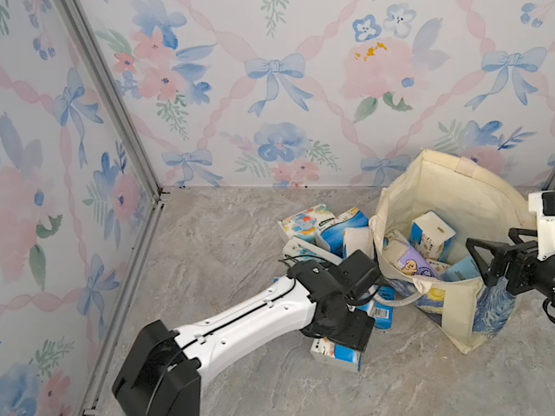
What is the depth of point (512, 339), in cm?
94.1
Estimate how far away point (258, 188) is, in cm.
124.1
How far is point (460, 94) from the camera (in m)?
1.038
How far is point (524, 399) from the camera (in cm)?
86.1
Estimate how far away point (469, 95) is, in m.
1.039
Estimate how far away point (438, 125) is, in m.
1.112
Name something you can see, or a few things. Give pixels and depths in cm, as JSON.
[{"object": "blue white tissue pack", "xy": [428, 232], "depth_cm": 97.7}, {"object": "purple tissue pack", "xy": [415, 263], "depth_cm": 82.2}]
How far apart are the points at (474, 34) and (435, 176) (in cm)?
33.0
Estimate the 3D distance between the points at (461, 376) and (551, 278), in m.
0.430
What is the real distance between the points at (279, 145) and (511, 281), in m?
0.768
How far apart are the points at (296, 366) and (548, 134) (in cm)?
89.7
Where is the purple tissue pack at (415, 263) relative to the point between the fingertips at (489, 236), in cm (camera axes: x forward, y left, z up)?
16.8, 8.3, -5.5
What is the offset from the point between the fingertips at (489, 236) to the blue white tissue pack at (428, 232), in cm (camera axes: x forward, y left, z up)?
32.4, 2.0, 0.5
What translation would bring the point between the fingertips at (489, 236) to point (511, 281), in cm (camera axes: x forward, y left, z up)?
-8.5, 0.3, -6.2
